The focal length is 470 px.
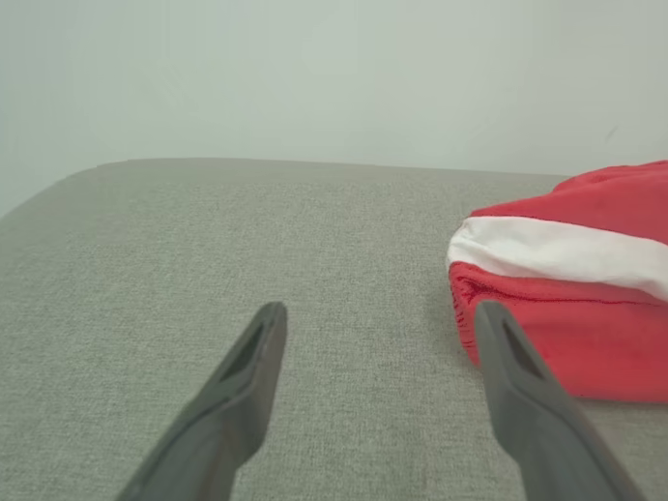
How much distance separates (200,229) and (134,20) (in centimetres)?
38.0

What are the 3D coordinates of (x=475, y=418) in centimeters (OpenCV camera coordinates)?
(6.2, 7.3, 19.5)

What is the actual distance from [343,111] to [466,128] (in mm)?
158

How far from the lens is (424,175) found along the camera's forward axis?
0.43 metres

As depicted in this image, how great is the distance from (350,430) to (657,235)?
168 mm

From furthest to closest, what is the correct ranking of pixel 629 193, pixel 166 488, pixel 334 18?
1. pixel 334 18
2. pixel 629 193
3. pixel 166 488

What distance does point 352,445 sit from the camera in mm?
190

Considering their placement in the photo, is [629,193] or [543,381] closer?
[543,381]

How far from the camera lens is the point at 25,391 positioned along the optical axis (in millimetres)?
225

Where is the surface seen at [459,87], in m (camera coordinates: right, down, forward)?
(0.156, -0.200, 0.590)

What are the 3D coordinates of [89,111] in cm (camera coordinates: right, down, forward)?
(-31.0, -17.6, 64.6)

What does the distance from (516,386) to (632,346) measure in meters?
0.16

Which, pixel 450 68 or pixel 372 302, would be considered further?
pixel 450 68

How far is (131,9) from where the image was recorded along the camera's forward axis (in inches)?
23.09

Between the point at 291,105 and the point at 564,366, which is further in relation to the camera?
the point at 291,105

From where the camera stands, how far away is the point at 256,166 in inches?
17.70

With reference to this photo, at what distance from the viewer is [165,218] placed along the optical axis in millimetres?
361

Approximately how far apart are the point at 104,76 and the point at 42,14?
0.295 feet

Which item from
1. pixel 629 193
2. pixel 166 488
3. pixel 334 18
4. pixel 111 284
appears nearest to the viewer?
pixel 166 488

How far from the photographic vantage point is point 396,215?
0.35 metres

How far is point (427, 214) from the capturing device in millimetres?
347

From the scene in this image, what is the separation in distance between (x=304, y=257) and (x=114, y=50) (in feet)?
1.51

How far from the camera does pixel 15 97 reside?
25.41 inches
